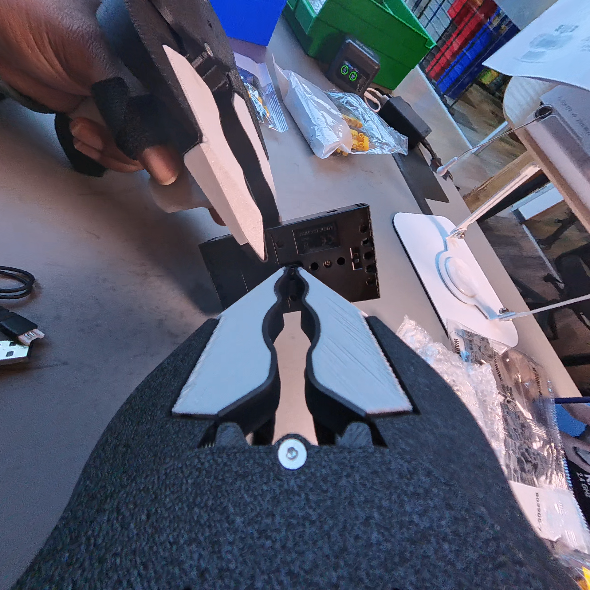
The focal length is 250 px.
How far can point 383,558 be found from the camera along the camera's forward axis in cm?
3.9

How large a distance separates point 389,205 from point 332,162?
104mm

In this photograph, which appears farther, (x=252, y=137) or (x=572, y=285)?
(x=572, y=285)

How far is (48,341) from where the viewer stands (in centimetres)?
13.7

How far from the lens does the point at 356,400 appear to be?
0.218 ft

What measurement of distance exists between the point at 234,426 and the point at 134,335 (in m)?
0.13

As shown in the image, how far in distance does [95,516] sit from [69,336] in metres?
0.13

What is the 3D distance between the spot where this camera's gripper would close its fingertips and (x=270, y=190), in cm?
5.6

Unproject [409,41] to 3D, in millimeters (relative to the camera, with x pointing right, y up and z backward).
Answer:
(225, 497, -486)

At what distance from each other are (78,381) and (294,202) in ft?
0.77

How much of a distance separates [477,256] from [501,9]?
15.880 feet

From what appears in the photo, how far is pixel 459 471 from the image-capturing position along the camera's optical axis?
5.3cm

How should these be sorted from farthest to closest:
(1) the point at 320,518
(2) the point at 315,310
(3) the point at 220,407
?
(2) the point at 315,310, (3) the point at 220,407, (1) the point at 320,518

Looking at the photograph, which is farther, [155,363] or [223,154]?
[155,363]

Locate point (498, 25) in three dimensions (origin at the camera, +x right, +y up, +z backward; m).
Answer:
(2.670, 3.536, -3.246)

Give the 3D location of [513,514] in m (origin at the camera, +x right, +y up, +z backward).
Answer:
(0.041, -0.042, -0.047)

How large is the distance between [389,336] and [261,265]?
9.2cm

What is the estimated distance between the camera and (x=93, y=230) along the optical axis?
0.559ft

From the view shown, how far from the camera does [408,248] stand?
1.102 feet

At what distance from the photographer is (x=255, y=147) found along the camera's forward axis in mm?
159

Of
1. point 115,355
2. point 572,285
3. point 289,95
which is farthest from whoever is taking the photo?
point 572,285

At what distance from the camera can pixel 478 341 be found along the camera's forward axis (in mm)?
299

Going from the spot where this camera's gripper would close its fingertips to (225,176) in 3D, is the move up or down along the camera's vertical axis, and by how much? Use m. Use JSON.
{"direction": "up", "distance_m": 0.044}

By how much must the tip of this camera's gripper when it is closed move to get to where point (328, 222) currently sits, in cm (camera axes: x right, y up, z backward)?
(1.9, 2.7, 1.3)

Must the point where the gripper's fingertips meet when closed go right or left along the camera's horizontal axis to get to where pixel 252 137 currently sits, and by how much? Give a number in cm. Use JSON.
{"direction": "left", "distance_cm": 2.7}

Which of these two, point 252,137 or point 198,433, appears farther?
point 252,137

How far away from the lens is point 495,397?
0.22 metres
